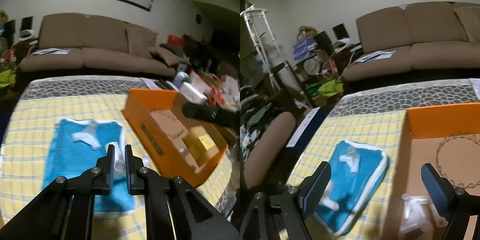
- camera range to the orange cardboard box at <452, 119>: 0.239 metres
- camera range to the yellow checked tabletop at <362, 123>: 0.447 metres
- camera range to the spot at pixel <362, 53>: 1.473 metres
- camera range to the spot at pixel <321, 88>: 1.358 metres
